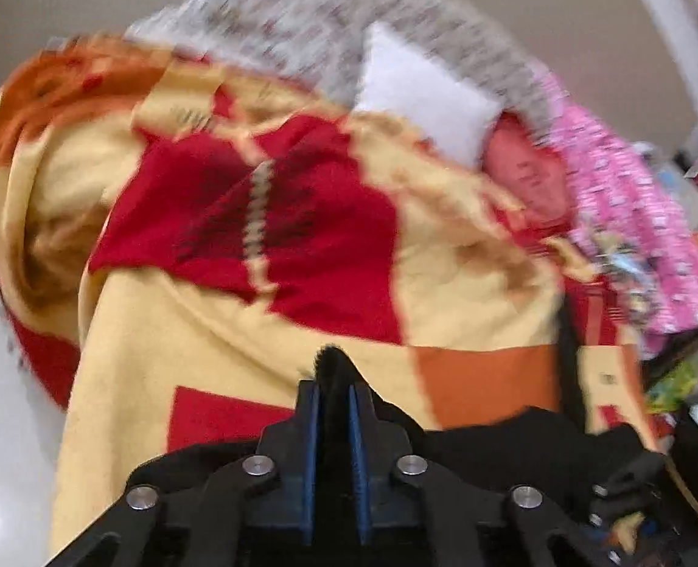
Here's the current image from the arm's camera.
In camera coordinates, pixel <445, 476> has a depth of 71 millimeters.
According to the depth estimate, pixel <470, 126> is 846 millimeters from the camera.
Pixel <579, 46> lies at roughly 1039 millimeters from the camera.
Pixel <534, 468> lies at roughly 223 millimeters from the camera.
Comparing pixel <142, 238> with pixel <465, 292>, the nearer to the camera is pixel <142, 238>.
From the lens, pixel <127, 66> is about 319 millimeters away.
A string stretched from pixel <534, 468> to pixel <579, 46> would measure 1551 millimeters.
